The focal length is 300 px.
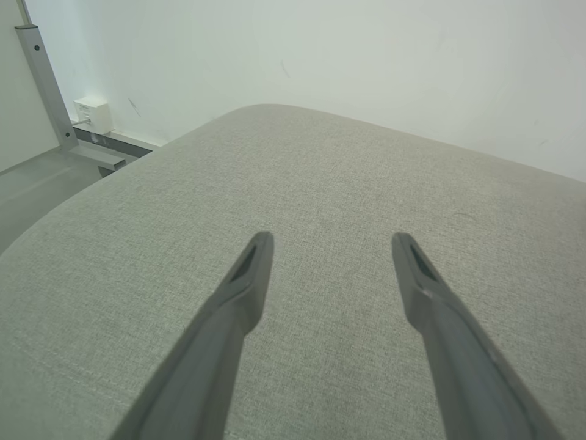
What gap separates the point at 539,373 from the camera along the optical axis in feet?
0.565

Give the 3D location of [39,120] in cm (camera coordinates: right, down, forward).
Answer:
(-63.8, -25.2, 79.1)

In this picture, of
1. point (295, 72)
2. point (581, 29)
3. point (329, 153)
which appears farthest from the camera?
point (295, 72)

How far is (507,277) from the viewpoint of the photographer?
0.224 m

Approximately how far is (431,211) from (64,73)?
3.671 feet

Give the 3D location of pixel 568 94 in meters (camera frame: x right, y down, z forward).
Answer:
(0.526, -0.243, 0.505)

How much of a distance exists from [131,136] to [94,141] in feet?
0.384

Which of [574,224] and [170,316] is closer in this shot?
[170,316]

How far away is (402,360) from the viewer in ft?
0.599

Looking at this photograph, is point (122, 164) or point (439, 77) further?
point (122, 164)

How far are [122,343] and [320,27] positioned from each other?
657mm

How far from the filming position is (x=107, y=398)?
17.2cm

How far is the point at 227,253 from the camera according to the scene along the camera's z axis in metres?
0.244

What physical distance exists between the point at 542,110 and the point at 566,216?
0.376 meters

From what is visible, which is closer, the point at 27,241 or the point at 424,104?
the point at 27,241

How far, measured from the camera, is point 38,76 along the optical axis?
0.753m

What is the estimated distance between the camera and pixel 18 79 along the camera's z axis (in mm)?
724

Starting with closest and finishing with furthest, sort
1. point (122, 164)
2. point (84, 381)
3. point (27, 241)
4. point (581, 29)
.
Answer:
point (84, 381) < point (27, 241) < point (581, 29) < point (122, 164)

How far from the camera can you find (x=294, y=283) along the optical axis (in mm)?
223

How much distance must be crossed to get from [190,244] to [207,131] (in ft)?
0.788

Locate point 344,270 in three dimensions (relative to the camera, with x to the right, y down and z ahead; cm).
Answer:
(4.2, 4.0, 23.1)

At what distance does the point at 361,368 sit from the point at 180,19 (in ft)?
2.713

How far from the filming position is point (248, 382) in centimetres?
17.5
